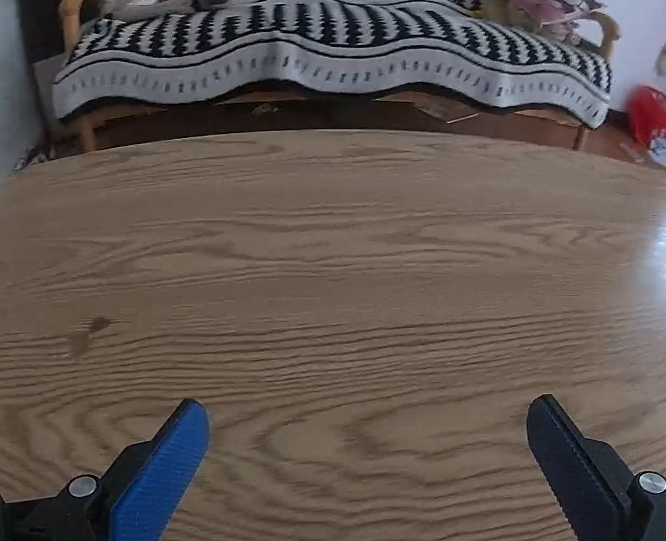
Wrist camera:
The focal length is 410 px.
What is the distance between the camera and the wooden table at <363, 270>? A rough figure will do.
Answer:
approx. 0.31 meters
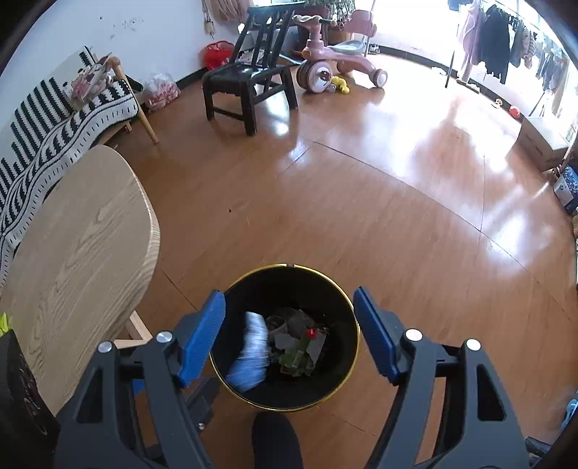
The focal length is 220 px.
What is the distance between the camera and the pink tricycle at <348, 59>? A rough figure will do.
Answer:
approx. 1.03 meters
